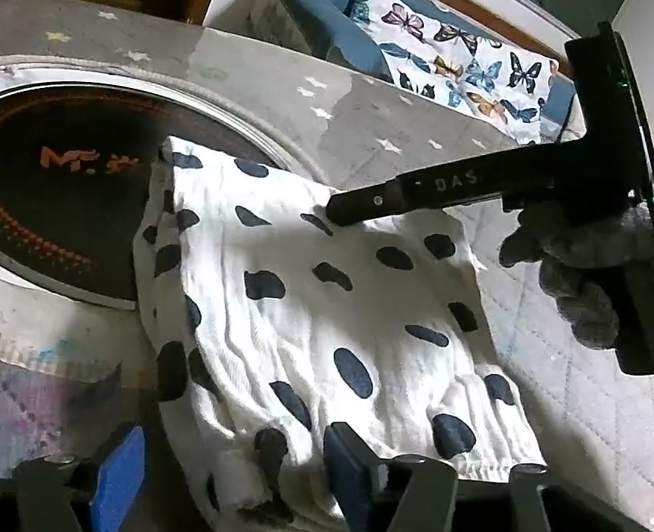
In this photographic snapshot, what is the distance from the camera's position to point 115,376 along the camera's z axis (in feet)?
0.650

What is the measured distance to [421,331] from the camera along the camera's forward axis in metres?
0.238

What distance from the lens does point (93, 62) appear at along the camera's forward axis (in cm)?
40.5

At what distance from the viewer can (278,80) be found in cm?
54.4

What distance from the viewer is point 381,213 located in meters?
0.275

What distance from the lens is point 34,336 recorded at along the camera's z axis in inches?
7.61

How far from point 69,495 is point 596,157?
0.865ft

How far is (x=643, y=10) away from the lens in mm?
3212

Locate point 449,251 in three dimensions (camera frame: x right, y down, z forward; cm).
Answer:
(6.6, -0.8, 29.2)

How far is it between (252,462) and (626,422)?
0.328 m

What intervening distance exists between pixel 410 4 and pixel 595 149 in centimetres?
223.3

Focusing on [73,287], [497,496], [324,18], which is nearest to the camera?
[497,496]

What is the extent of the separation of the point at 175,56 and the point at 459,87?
80.73 inches

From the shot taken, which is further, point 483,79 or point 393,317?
point 483,79

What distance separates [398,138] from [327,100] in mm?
82

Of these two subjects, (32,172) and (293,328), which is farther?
(32,172)

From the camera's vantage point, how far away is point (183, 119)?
39.5 centimetres

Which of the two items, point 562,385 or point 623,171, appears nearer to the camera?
point 623,171

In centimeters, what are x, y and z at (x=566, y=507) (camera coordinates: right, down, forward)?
(4.3, 4.0, 8.3)

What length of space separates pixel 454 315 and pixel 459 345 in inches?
0.84

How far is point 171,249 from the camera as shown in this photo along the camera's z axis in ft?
0.700

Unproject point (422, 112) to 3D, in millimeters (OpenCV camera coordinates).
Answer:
(129, -200, 700)

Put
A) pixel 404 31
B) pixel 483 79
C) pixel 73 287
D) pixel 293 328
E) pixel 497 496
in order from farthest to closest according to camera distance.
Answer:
pixel 483 79 → pixel 404 31 → pixel 73 287 → pixel 293 328 → pixel 497 496
